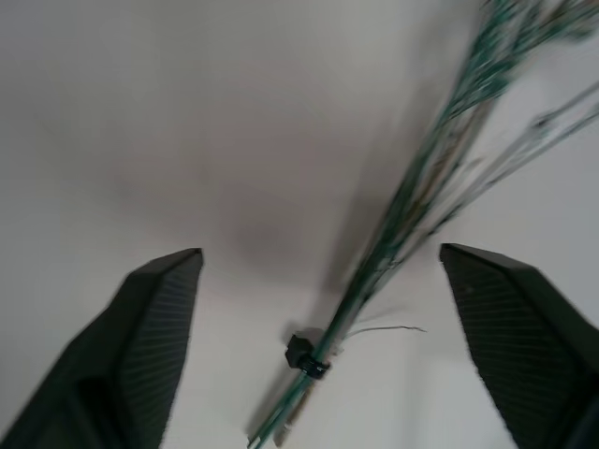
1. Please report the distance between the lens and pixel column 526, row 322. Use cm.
6.7cm
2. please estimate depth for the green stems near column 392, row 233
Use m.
0.103m
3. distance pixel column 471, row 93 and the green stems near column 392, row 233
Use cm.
4.1cm
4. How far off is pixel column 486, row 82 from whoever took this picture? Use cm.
9.1cm
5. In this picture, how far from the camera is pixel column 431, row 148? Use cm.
9.8cm
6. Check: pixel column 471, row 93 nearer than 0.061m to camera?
No
